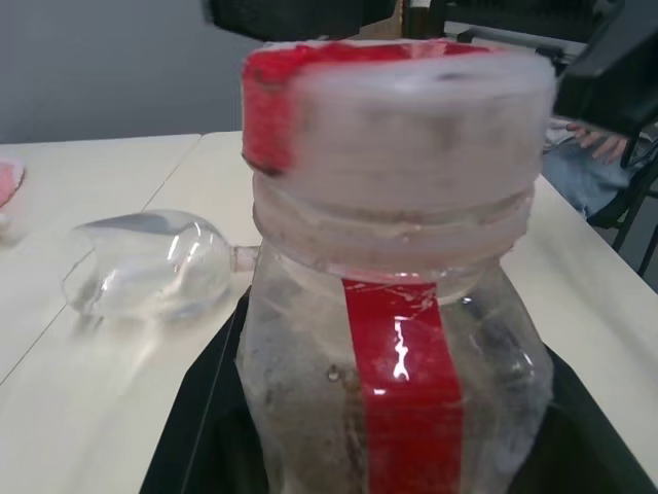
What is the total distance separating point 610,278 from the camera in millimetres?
280

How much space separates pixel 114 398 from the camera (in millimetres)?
223

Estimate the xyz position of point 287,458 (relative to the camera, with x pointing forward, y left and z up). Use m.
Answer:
(0.060, 0.007, -0.032)

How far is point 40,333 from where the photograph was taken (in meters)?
0.268

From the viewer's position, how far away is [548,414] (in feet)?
0.204

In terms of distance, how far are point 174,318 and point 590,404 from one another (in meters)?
0.256

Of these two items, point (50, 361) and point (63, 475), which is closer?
point (63, 475)

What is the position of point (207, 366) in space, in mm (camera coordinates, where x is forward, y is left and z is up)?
(66, 20, -19)

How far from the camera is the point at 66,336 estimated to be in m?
0.264

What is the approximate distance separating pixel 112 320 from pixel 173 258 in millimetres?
63

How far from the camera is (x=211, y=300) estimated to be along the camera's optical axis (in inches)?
10.97

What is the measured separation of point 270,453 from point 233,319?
23 millimetres

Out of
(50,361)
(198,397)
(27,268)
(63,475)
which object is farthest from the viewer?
(27,268)

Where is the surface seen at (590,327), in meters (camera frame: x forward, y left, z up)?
(0.245, -0.157, -0.049)

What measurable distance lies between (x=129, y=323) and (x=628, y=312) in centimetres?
32.3

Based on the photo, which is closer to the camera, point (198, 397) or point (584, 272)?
point (198, 397)

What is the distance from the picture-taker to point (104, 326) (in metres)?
0.270

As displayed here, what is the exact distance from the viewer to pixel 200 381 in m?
0.064

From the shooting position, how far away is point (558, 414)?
0.061 m

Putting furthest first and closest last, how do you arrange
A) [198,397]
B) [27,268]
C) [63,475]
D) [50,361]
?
[27,268]
[50,361]
[63,475]
[198,397]

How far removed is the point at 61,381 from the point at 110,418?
4.9 centimetres

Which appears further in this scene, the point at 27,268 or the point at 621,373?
the point at 27,268
